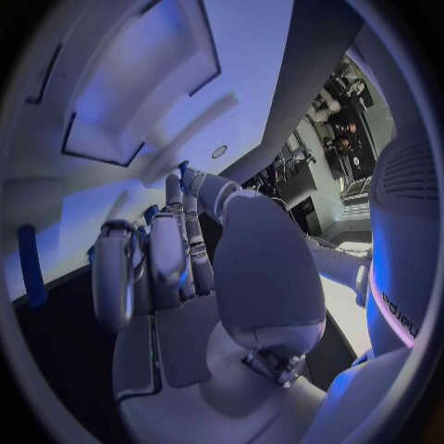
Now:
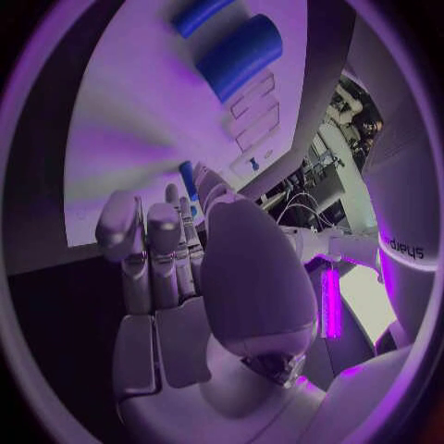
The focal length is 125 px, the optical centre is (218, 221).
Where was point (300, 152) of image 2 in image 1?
[274, 147]
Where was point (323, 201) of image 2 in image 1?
[293, 198]
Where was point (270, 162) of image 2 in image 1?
[229, 161]
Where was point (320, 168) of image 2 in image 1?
[292, 164]
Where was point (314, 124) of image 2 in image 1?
[299, 112]
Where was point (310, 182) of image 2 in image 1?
[281, 178]
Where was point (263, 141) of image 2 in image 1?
[199, 128]
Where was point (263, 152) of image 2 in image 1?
[207, 149]
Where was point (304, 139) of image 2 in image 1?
[282, 131]
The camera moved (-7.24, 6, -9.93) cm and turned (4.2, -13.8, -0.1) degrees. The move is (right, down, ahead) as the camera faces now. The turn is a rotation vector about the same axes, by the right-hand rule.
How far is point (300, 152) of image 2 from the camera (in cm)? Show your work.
In image 1: (274, 147)
Lens distortion: too large to triangulate
Depth by eye ≈ 39.3 cm
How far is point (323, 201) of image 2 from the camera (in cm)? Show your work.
In image 1: (293, 198)
Lens distortion: too large to triangulate
Depth by eye ≈ 121.5 cm
